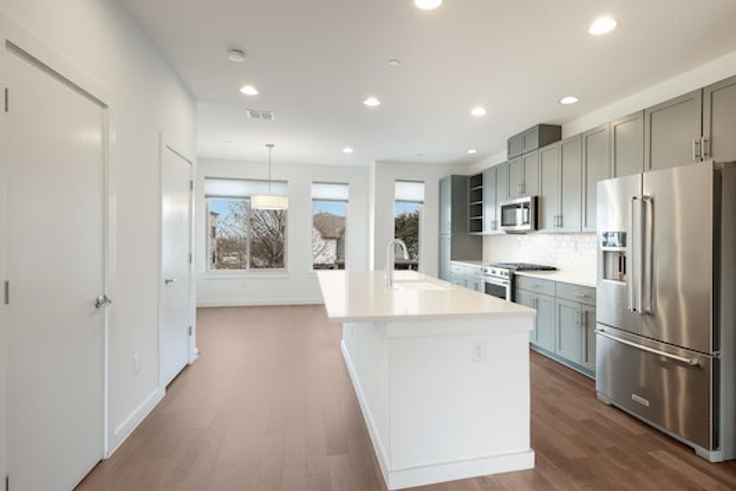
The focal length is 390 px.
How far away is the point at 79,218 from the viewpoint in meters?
2.11

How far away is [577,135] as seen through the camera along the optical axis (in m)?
3.94

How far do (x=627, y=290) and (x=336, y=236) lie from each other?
5.78 m

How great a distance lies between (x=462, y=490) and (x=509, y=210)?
3.94 metres

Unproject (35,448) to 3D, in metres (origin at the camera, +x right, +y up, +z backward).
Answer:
(-1.45, -0.89, -1.84)

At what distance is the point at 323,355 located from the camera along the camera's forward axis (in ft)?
14.4

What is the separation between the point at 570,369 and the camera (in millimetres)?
3814

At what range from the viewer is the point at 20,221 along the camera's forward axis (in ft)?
5.55

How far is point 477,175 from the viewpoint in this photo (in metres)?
6.56

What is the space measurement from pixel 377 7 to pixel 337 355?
3392 mm

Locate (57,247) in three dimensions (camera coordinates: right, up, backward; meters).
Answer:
(-1.46, -0.01, -1.94)

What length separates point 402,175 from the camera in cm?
721

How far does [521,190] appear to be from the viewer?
4999 millimetres

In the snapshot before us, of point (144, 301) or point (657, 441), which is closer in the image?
point (657, 441)

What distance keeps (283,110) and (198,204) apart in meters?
3.67

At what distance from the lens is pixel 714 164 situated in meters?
2.15

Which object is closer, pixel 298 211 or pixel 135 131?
pixel 135 131

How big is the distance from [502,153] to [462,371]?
4.81 m

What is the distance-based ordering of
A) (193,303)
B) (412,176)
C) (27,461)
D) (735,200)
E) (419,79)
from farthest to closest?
(412,176) → (193,303) → (419,79) → (735,200) → (27,461)

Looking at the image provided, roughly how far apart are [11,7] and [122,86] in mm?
974

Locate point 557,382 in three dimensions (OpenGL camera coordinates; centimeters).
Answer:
(175, -125, -348)

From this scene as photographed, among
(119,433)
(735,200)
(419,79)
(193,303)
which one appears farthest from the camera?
(193,303)
